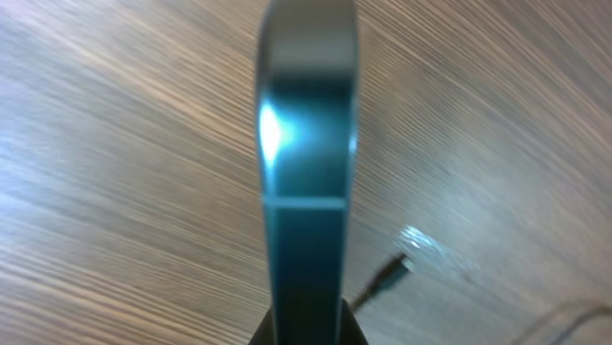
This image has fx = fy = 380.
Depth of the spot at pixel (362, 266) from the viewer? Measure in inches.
10.9
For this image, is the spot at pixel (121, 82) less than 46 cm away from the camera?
yes
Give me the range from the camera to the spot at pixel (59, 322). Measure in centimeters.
25.7
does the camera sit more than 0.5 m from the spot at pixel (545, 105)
no
